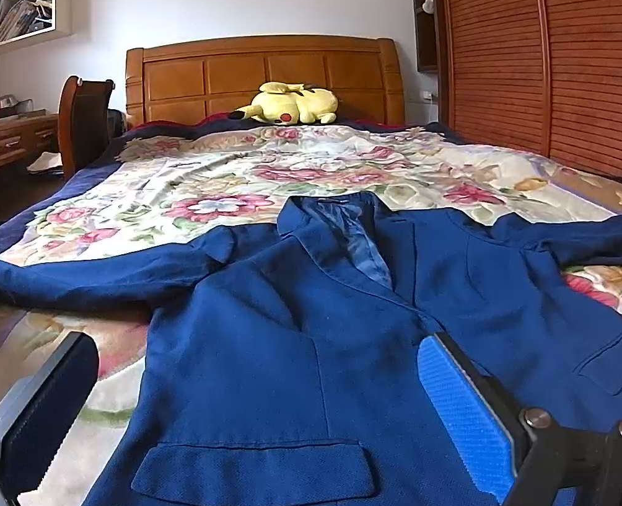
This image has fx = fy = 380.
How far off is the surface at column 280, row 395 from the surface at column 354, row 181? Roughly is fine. ~714 mm.
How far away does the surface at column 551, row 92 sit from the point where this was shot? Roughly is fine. ~977 mm.
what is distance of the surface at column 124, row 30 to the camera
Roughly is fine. ~1561 mm.
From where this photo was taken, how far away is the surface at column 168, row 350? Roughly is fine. ~288 mm.
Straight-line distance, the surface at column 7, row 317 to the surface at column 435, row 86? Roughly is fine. ~2245 mm.
